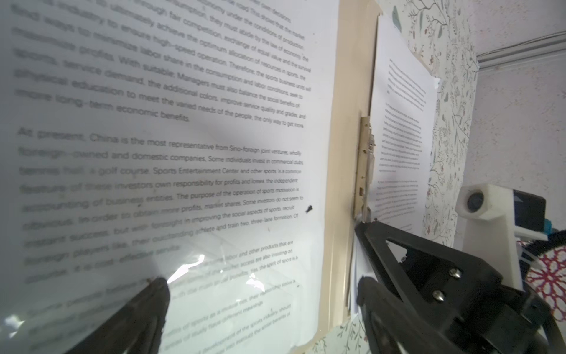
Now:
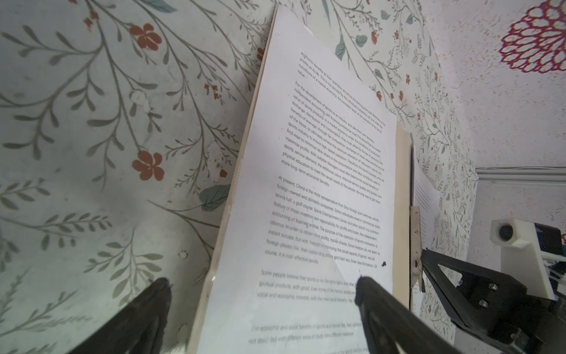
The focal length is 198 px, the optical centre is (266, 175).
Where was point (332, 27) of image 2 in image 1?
out of view
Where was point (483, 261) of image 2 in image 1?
[483, 162]
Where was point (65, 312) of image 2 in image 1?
out of view
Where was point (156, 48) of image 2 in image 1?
out of view
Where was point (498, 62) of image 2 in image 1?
out of view
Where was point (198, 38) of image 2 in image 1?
out of view
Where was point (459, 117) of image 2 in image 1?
out of view
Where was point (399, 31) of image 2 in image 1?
out of view
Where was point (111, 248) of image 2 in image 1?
out of view
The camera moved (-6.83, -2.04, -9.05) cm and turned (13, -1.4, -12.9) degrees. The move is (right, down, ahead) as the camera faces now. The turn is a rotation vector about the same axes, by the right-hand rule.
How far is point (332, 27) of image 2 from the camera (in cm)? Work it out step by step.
Same point in image 1: out of view, so can't triangulate
Estimated depth ≈ 22.4 cm
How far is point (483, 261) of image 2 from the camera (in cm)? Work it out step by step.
Same point in image 1: (483, 162)
Lens distortion: small, but non-square pixels can throw off triangulation
Estimated depth ≈ 63.1 cm
